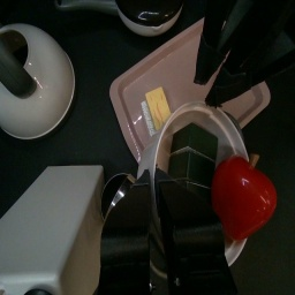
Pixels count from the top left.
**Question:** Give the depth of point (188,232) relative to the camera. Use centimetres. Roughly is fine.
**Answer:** Somewhere near 7 cm.

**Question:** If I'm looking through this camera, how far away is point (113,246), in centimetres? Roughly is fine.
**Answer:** Roughly 7 cm from the viewpoint.

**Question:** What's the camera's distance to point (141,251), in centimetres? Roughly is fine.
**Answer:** 7 cm or so.

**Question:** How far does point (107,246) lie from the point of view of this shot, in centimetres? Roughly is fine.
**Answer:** Point (107,246) sits about 7 cm away.

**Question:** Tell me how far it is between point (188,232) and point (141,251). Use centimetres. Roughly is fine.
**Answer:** Around 2 cm.

